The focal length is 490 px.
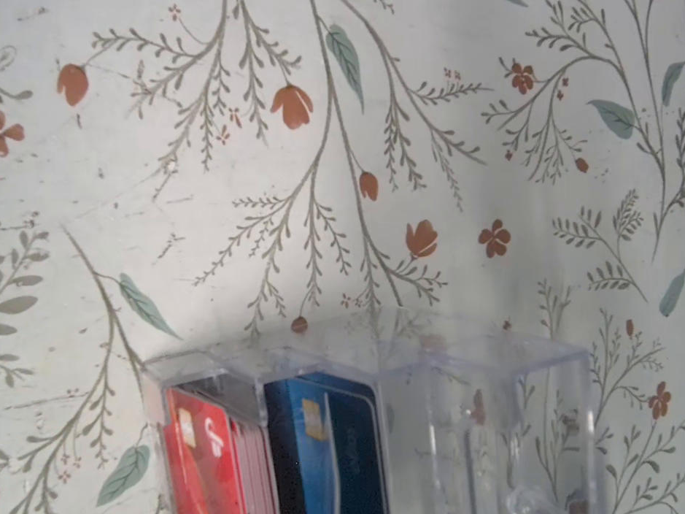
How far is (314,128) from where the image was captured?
7.67 inches

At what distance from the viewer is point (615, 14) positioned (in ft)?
0.844

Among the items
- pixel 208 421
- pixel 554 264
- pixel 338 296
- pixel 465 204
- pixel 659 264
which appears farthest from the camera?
pixel 659 264

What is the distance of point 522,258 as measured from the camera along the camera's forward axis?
238 mm

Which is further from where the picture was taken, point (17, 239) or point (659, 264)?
point (659, 264)

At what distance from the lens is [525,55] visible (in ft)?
0.772

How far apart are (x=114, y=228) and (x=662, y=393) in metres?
0.296

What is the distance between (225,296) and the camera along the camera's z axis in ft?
0.597

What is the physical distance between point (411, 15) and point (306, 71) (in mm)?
54

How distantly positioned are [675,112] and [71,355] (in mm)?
314

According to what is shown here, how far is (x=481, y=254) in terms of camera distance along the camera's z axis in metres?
0.228

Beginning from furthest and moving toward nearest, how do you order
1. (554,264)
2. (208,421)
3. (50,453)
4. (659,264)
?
(659,264), (554,264), (50,453), (208,421)

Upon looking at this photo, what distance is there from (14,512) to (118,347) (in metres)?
0.059

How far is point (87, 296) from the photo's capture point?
16.3 cm

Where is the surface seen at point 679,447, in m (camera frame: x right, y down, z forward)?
(0.198, 0.106, 0.288)

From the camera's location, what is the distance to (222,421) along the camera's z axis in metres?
0.131

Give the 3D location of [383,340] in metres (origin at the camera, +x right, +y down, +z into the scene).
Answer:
(0.016, 0.032, 0.196)

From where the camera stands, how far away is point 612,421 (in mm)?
265

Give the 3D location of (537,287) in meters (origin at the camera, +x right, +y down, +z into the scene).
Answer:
(0.095, 0.015, 0.242)

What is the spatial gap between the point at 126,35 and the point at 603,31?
0.223 metres

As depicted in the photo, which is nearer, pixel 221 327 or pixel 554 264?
pixel 221 327

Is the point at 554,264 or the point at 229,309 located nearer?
the point at 229,309

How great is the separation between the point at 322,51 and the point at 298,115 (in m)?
0.026
